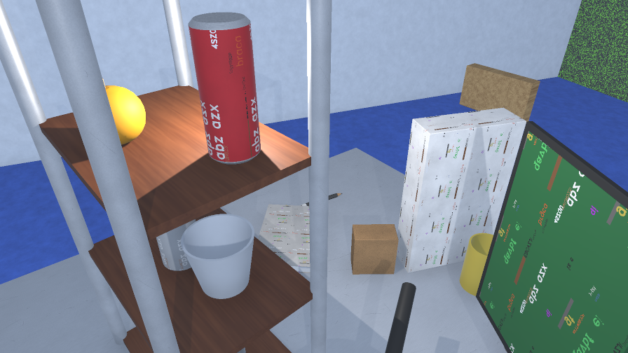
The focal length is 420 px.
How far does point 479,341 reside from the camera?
71.0 centimetres

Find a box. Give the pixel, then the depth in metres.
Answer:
(373, 248), 0.807 metres

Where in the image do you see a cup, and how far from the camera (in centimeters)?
[220,244], 55.7 centimeters

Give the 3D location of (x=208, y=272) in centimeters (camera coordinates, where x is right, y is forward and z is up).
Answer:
(-12.3, 48.5, -11.2)

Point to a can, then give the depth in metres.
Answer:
(226, 85), 0.363 metres

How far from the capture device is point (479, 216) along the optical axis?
2.679ft

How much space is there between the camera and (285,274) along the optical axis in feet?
1.830

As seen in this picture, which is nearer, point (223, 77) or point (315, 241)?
point (223, 77)

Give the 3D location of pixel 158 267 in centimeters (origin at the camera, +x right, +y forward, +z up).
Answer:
(-21.3, 57.0, -12.5)

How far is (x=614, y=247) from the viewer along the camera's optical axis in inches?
15.50

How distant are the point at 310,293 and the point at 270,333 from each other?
23.2 centimetres

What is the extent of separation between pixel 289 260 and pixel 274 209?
0.182m

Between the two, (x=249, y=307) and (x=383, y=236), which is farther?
(x=383, y=236)

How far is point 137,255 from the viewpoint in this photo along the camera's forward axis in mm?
315

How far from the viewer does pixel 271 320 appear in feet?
1.621

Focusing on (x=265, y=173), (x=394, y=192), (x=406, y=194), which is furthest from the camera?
(x=394, y=192)

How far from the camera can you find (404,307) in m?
0.600

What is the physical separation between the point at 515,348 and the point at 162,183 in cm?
51.5

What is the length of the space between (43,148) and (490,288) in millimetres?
646

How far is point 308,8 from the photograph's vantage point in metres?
0.349
